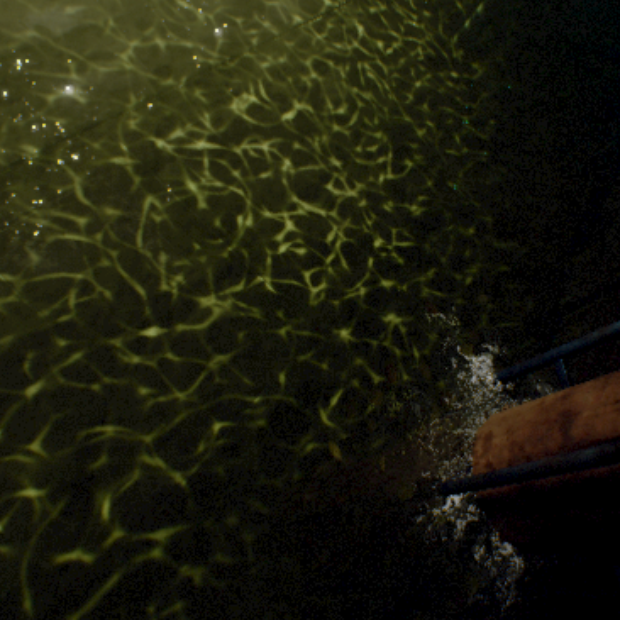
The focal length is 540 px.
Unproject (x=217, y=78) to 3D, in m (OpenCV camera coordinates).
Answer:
(-1.57, -4.03, 9.58)

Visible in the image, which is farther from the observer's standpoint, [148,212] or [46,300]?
[148,212]

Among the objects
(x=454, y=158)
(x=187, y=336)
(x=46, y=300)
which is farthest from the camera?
(x=454, y=158)

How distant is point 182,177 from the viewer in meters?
8.48

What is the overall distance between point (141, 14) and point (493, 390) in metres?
8.33

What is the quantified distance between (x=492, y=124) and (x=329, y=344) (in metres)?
8.11

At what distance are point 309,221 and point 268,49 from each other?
366 cm

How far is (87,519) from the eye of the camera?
20.9ft

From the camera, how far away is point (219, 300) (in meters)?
8.03

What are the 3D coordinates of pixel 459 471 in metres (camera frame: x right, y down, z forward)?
(1.08, 1.16, 3.81)

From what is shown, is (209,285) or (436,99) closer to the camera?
(209,285)

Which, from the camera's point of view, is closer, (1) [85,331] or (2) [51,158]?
(1) [85,331]

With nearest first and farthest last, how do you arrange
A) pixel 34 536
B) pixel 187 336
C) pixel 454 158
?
pixel 34 536 → pixel 187 336 → pixel 454 158

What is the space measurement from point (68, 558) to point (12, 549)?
55 centimetres

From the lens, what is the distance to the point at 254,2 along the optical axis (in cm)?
1053

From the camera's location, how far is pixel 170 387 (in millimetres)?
7340

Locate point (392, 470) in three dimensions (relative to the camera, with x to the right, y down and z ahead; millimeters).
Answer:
(728, 1385, 4669)

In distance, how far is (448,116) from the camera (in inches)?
492

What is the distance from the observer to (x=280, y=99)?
1027 cm

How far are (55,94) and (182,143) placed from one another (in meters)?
1.82

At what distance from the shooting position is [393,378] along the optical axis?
3.75m

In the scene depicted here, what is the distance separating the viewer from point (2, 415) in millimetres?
6447

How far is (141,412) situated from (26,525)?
166cm
